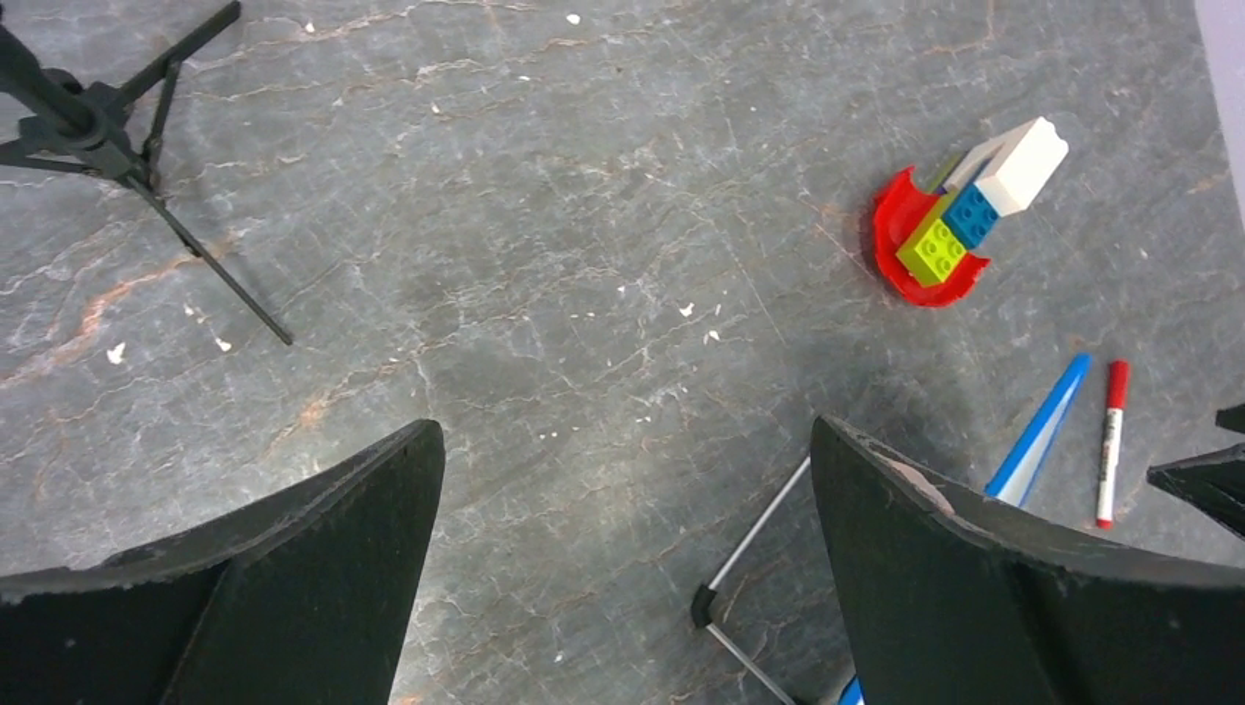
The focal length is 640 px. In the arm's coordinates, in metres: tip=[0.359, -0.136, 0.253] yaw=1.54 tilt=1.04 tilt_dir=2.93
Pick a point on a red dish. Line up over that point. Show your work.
Red dish: pixel (905, 201)
Going straight down, the gripper lands at: (505, 436)
Offset right in the picture: about 0.275 m
Offset up in the picture: about 0.166 m
Picture right, in the arm's axes = (cos(yaw), sin(yaw)) = (cos(1.54), sin(1.54)) = (0.031, 1.000)
Picture up, in the arm's axes = (-sin(yaw), cos(yaw)) = (-1.000, 0.031)
Move = offset right * picture right + offset up * picture up = 0.275 * (0.031, 1.000) + 0.166 * (-1.000, 0.031) = (-0.157, 0.280) m
Target = tip + move = (0.359, -0.136) + (-0.157, 0.280) = (0.202, 0.144) m
Distance to move = sqrt((-0.157)^2 + 0.280^2) = 0.321 m
Already lined up (within 0.02 m)? 0.321 >= 0.02, so no
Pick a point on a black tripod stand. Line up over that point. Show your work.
Black tripod stand: pixel (75, 128)
Going straight down, the gripper lands at: (505, 436)
Offset right in the picture: about -0.186 m
Offset up in the picture: about 0.124 m
Picture right, in the arm's axes = (cos(yaw), sin(yaw)) = (cos(1.54), sin(1.54)) = (0.031, 1.000)
Picture up, in the arm's axes = (-sin(yaw), cos(yaw)) = (-1.000, 0.031)
Move = offset right * picture right + offset up * picture up = -0.186 * (0.031, 1.000) + 0.124 * (-1.000, 0.031) = (-0.130, -0.182) m
Target = tip + move = (0.359, -0.136) + (-0.130, -0.182) = (0.229, -0.318) m
Distance to move = sqrt((-0.130)^2 + (-0.182)^2) = 0.224 m
Already lined up (within 0.02 m)? 0.224 >= 0.02, so no
